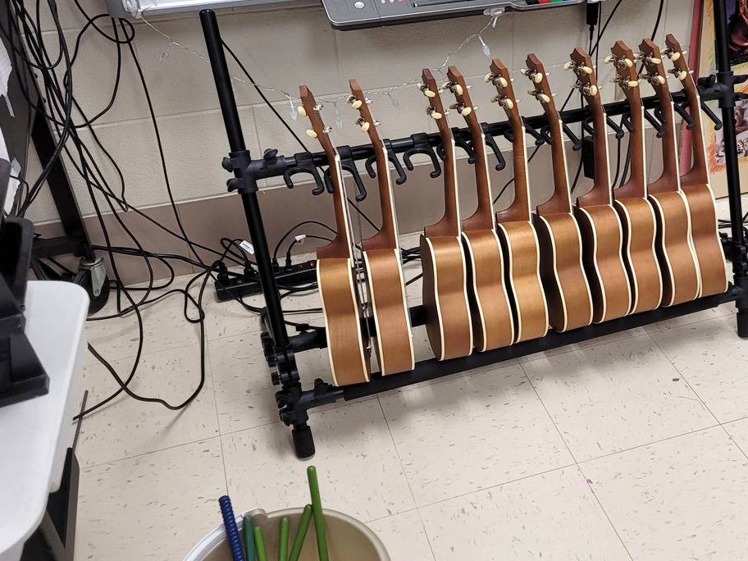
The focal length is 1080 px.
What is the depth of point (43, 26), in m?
1.986
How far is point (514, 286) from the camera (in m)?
1.957
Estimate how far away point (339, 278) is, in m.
1.816
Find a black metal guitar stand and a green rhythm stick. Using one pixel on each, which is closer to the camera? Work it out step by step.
Black metal guitar stand: at (426, 142), depth: about 186.5 cm
Green rhythm stick: at (321, 548), depth: about 145.1 cm
Comparison: 145.1 < 186.5
Closer: green rhythm stick
